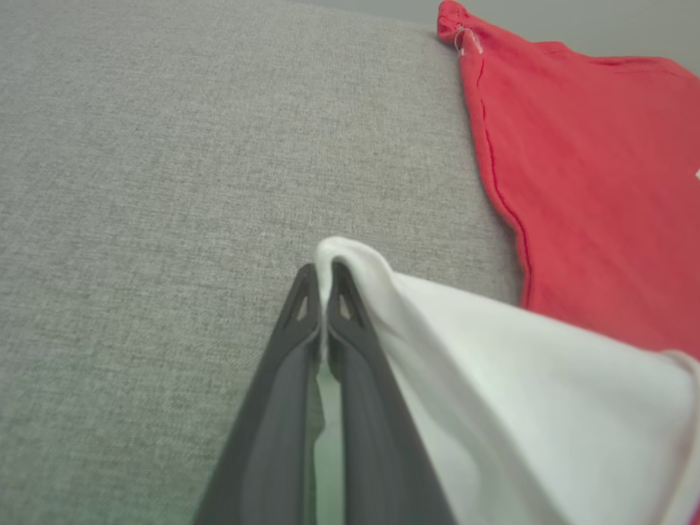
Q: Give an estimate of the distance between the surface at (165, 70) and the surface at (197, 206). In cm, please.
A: I get 10.0 centimeters.
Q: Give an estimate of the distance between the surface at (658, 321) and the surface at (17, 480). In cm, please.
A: I get 19.9 centimeters.
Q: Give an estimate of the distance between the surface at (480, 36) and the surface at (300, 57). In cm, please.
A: I get 13.4 centimeters.
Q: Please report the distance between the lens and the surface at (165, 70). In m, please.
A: Its depth is about 0.171 meters.
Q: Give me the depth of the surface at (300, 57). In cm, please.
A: Estimated at 20.2 centimeters.
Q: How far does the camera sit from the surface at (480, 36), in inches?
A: Depth: 9.8 inches.
